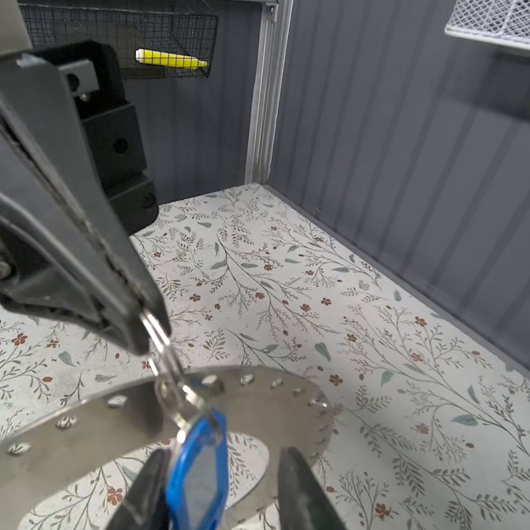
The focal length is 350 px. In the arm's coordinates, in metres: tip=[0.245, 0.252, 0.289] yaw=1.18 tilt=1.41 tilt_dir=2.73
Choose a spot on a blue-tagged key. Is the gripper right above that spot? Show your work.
Blue-tagged key: pixel (198, 480)
Spot straight below the gripper: (223, 467)
Offset right in the image: about -0.006 m
Offset up in the image: about -0.009 m
Image right, in the arm's axes = (cos(yaw), sin(yaw)) = (cos(1.18), sin(1.18)) = (0.381, 0.925)
Image up, in the arm's axes = (-sin(yaw), cos(yaw)) = (-0.925, 0.381)
Move = offset right * image right + offset up * image up = -0.006 * (0.381, 0.925) + (-0.009) * (-0.925, 0.381) = (0.006, -0.009) m
Target = tip + move = (0.245, 0.252) + (0.006, -0.009) = (0.251, 0.243) m
Distance to move = sqrt(0.006^2 + (-0.009)^2) = 0.011 m
Lined up (within 0.02 m)? 0.011 < 0.02, so yes
